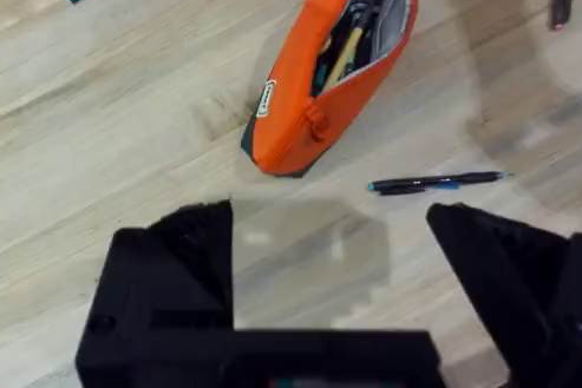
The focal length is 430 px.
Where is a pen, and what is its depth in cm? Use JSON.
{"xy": [438, 182], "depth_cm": 44.9}
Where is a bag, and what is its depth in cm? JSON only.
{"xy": [313, 81], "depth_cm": 41.2}
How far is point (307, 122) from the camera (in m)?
0.38
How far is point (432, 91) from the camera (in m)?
0.47
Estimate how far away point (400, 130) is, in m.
0.46
